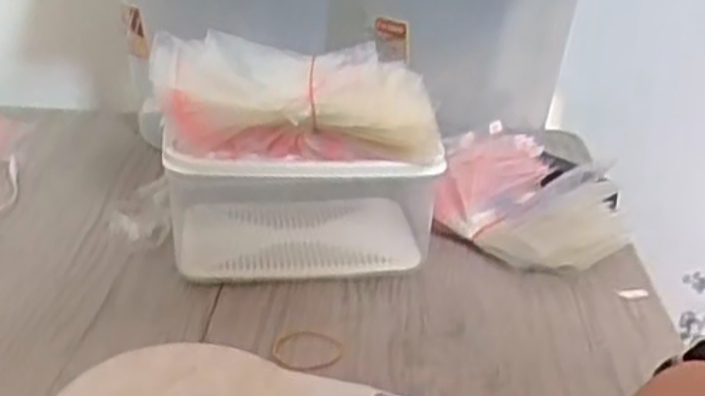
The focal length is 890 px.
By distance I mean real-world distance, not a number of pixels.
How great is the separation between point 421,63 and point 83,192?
1.012ft

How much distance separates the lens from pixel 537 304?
0.62m

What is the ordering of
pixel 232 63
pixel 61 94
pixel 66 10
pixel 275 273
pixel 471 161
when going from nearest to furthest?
pixel 232 63 → pixel 275 273 → pixel 471 161 → pixel 66 10 → pixel 61 94

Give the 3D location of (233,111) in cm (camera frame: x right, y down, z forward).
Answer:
(-7.3, -5.3, 54.7)

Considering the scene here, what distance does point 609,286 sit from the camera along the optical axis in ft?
2.14

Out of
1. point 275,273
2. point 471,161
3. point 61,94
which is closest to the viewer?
point 275,273

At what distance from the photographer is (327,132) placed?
55.2 cm

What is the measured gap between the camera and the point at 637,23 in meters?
0.86

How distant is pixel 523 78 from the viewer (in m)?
0.87

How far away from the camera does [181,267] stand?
0.60 meters

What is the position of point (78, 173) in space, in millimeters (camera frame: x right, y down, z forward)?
(-237, -21, 757)

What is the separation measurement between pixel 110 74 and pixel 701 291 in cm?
72.2

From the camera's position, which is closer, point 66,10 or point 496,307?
point 496,307

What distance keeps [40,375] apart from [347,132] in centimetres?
23.6

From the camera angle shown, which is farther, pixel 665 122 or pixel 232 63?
pixel 665 122

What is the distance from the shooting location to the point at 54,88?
0.93 m

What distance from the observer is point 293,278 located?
0.61 meters

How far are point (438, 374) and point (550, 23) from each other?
40.3cm

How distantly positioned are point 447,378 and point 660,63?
0.54 meters

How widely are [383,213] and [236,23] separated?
23.7cm

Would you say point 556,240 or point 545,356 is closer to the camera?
point 545,356

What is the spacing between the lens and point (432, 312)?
595mm

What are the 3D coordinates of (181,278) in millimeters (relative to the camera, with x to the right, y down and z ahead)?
(-117, 56, 603)
